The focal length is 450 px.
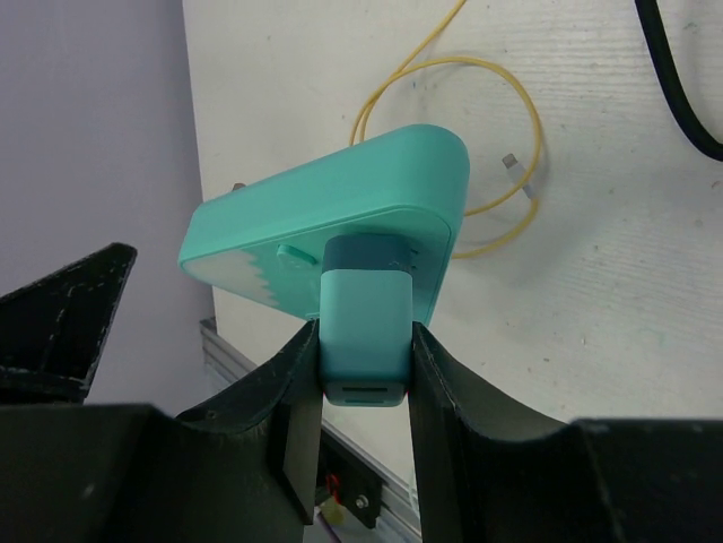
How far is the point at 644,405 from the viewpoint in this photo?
24.7 centimetres

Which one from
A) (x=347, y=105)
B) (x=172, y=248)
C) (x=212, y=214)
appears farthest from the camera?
(x=172, y=248)

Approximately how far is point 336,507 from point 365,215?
8.5cm

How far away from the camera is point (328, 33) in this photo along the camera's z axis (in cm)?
35.2

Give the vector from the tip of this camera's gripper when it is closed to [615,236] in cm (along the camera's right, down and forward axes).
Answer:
(13.3, -4.0, 8.8)

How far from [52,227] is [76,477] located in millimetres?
595

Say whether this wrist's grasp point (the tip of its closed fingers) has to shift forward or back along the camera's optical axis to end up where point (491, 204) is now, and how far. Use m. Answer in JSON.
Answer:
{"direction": "forward", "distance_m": 0.130}

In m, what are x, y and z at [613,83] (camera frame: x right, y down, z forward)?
(0.122, -0.098, 0.220)

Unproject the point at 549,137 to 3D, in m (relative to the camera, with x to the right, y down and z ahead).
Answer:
(0.101, -0.080, 0.249)

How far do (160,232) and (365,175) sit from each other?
21.40 inches

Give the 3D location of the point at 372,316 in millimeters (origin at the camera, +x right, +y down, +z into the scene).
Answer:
(0, 10, 123)

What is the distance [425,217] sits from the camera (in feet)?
0.416

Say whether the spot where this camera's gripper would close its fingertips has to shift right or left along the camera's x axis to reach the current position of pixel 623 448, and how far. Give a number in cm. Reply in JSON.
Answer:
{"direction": "right", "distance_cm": 2.0}

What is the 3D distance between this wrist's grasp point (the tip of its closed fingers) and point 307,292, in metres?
0.051

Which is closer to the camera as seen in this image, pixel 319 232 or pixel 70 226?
pixel 319 232

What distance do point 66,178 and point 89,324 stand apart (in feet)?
1.182

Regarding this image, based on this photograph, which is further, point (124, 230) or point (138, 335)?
point (138, 335)

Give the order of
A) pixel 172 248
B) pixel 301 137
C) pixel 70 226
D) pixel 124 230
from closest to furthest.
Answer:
pixel 301 137, pixel 70 226, pixel 124 230, pixel 172 248

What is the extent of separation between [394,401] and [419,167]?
72 millimetres

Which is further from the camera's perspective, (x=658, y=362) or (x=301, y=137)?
(x=301, y=137)

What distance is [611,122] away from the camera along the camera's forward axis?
0.739 feet

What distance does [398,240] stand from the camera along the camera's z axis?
13.5 centimetres

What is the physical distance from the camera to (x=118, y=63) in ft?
1.664

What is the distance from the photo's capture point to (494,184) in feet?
0.923

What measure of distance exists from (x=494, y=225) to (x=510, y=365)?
0.097 metres

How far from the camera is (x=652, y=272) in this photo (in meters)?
0.228

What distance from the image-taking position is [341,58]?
0.348 meters
